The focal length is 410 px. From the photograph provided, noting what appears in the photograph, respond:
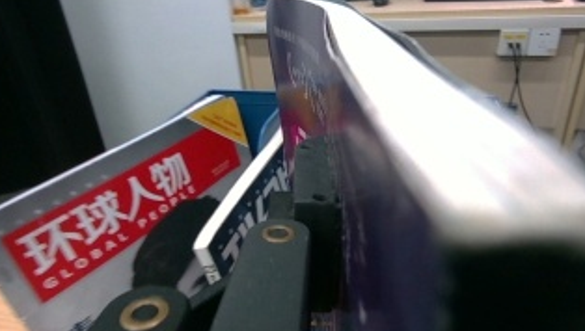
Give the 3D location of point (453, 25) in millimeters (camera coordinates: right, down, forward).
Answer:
(525, -458, 1271)

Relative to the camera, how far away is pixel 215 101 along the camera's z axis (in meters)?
0.347

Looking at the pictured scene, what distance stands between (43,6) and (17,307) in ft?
4.810

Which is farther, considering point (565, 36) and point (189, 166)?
point (565, 36)

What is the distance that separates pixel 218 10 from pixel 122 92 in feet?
1.961

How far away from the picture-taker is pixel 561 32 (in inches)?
47.81

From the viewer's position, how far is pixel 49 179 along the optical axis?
5.568ft

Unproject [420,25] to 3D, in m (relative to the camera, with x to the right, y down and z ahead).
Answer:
(0.421, -0.464, 1.292)

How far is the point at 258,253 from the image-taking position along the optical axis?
0.073 metres

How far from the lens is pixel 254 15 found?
1479 millimetres

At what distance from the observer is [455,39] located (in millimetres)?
1301

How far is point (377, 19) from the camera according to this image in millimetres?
1335

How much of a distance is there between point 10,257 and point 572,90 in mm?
1555

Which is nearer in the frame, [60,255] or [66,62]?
[60,255]

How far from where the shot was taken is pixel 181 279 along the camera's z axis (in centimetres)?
32.5

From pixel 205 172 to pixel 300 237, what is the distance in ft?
0.909

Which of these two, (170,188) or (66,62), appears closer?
(170,188)
